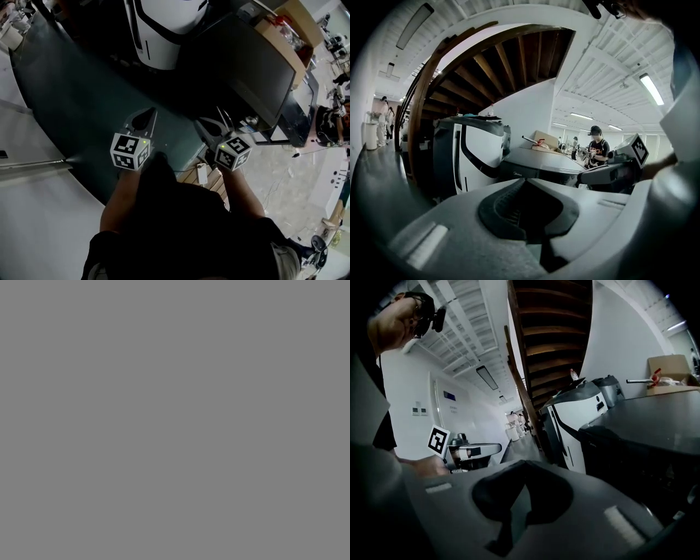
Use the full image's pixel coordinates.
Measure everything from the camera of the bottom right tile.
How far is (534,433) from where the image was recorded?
1979 mm

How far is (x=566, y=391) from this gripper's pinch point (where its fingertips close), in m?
0.745

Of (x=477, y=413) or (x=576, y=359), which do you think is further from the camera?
(x=477, y=413)

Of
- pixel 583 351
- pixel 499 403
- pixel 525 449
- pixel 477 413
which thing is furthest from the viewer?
pixel 499 403

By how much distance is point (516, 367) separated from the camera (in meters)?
1.539

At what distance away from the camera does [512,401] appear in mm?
4733

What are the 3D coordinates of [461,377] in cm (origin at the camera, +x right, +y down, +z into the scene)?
(-158.5, -104.7, 162.1)

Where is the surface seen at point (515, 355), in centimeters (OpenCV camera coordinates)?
(-18.5, -123.2, 135.4)

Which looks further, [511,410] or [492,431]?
[511,410]

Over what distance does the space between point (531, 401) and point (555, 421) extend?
102.1 centimetres

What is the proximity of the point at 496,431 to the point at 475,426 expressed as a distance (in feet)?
4.087

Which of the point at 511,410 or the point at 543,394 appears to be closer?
the point at 543,394

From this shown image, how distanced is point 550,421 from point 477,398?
2308mm

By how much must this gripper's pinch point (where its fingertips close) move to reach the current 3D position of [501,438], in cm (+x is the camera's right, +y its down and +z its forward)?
(-91.6, 68.8, 305.6)

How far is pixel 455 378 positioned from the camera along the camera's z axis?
1.350 metres

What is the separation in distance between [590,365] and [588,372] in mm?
139

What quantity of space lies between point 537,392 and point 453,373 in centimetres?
188.1

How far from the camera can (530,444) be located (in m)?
3.014

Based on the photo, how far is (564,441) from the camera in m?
0.774

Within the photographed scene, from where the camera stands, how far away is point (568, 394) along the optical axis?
62.2 cm

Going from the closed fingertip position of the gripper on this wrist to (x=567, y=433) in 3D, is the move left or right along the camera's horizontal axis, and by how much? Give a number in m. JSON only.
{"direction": "right", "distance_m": 0.395}

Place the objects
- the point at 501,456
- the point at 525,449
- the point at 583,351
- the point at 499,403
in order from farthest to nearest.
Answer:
1. the point at 499,403
2. the point at 525,449
3. the point at 501,456
4. the point at 583,351

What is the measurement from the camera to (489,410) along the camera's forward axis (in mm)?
3025

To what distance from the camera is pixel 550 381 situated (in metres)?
1.589

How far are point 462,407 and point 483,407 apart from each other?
1.167 m

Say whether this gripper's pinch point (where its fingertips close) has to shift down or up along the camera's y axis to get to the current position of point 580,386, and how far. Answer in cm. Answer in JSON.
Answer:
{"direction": "up", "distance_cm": 33.3}

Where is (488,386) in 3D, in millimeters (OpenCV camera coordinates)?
(-1394, -1257, 2841)
